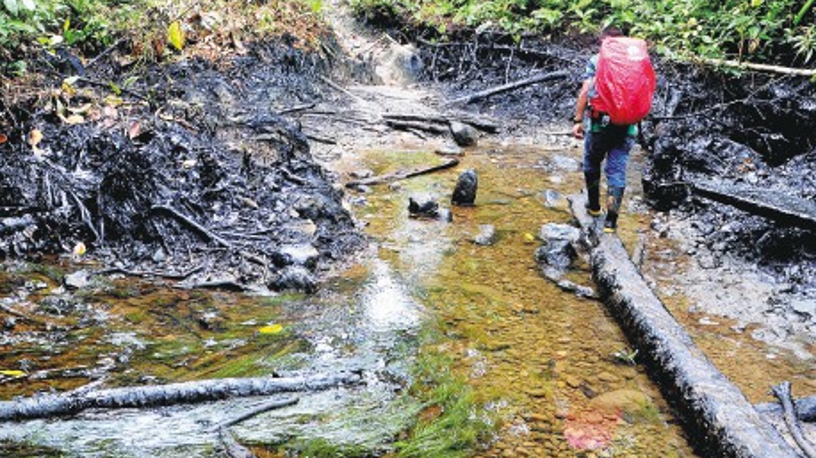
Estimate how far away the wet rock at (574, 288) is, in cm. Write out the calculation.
Endpoints: (555, 282), (598, 295)
Real span ≈ 37.9 cm
Span in the image = √((598 − 555)² + (295 − 282)²) = 45 px
Focal length ≈ 690 px
Distance = focal length × real span ÷ span in the image = 690 × 37.9 ÷ 45 = 581.1 cm
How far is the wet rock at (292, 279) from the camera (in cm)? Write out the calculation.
Endpoints: (268, 282), (317, 285)
Real span ≈ 40.7 cm
Span in the image = √((317 − 268)² + (285 − 282)²) = 49 px
Distance = focal length × real span ÷ span in the image = 690 × 40.7 ÷ 49 = 573.1 cm
